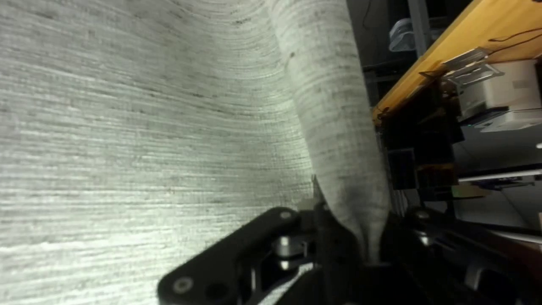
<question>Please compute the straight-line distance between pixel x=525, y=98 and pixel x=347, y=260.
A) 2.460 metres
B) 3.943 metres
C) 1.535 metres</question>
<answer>A)</answer>
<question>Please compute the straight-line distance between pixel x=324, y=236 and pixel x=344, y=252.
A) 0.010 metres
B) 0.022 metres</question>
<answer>A)</answer>
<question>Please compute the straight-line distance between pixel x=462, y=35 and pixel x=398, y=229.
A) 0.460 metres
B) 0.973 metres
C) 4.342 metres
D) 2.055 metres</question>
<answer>D)</answer>
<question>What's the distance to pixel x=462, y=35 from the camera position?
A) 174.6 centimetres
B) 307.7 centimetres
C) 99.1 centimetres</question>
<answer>A)</answer>
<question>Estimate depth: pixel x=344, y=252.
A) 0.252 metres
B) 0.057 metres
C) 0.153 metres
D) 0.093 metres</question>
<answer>D)</answer>
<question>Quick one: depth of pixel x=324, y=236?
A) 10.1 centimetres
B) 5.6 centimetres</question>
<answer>A)</answer>
